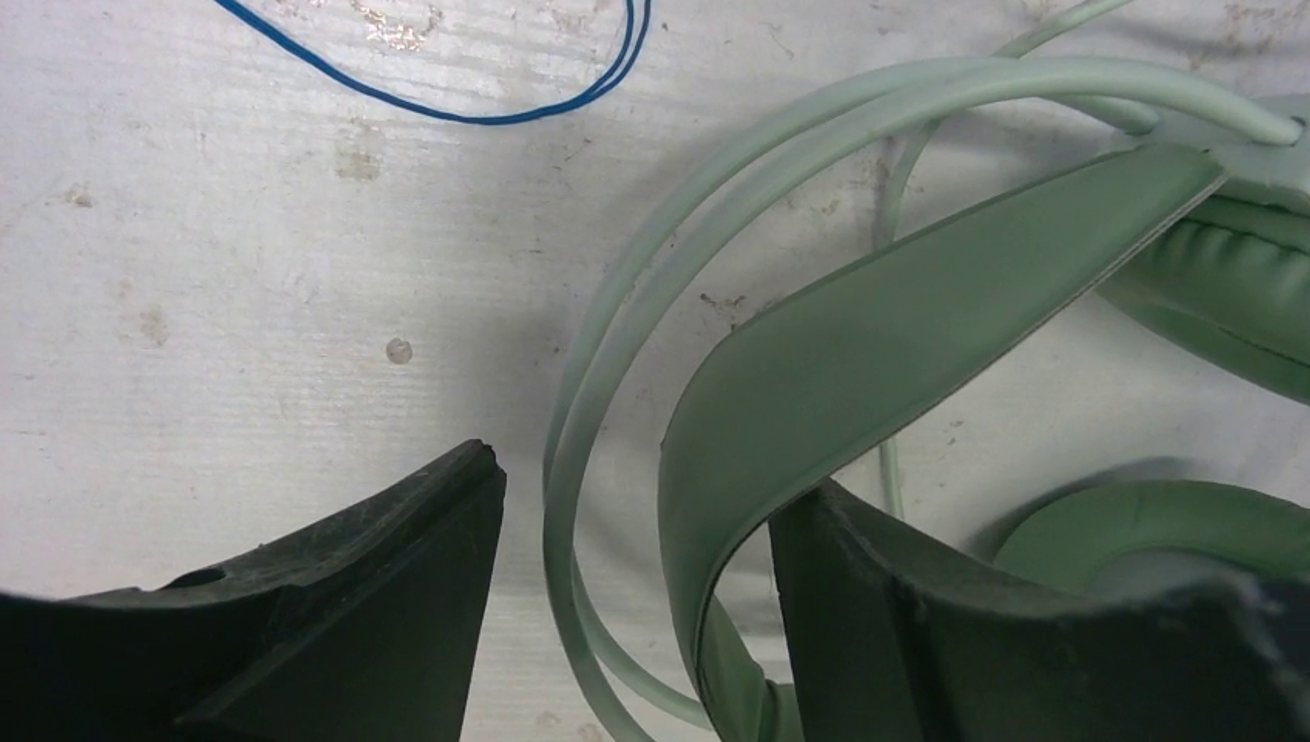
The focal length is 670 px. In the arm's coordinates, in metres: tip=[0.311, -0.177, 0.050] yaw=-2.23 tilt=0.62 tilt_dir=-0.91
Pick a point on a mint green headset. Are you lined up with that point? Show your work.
Mint green headset: pixel (879, 362)
Going straight down, the gripper lands at: (609, 398)
Gap right in the picture: about 0.040 m
Gap up in the picture: about 0.028 m
Picture right, in the arm's axes = (cos(yaw), sin(yaw)) = (cos(-2.23), sin(-2.23)) = (-0.612, -0.790)
Picture up, in the arm's axes = (-sin(yaw), cos(yaw)) = (0.790, -0.612)
Move = gap right * picture right + gap up * picture up = 0.040 * (-0.612, -0.790) + 0.028 * (0.790, -0.612) = (-0.002, -0.049) m
New position = tip + move = (0.311, -0.177) + (-0.002, -0.049) = (0.309, -0.226) m
Distance to move = sqrt((-0.002)^2 + (-0.049)^2) = 0.049 m
Lined up (within 0.02 m)? 0.049 >= 0.02, so no
